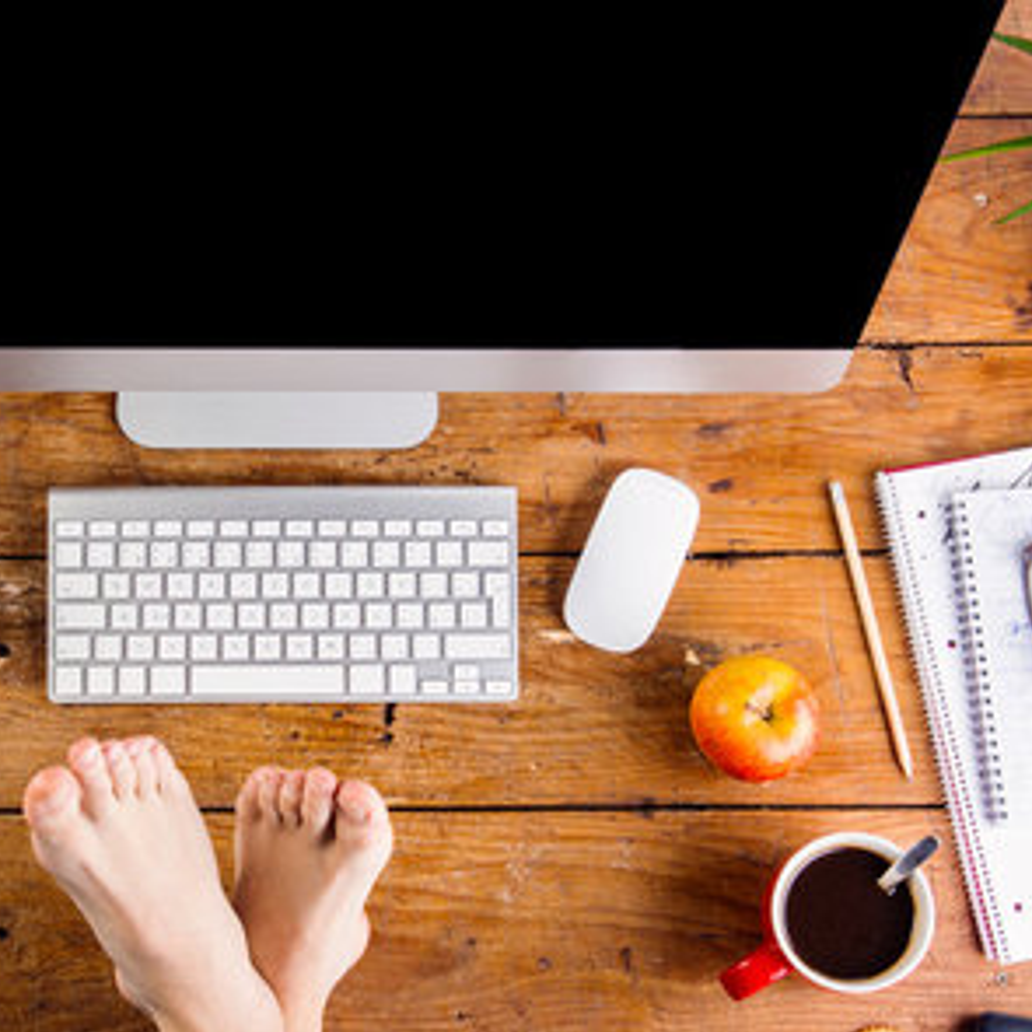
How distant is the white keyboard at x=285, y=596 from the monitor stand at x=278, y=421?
110 mm
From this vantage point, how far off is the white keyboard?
1011 mm
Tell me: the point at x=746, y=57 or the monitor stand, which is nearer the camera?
The point at x=746, y=57
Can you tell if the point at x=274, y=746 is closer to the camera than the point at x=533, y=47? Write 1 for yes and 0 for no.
0
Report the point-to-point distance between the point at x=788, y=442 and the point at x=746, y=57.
310 mm
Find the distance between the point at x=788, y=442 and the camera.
1059 mm
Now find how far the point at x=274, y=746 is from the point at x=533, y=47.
428 mm
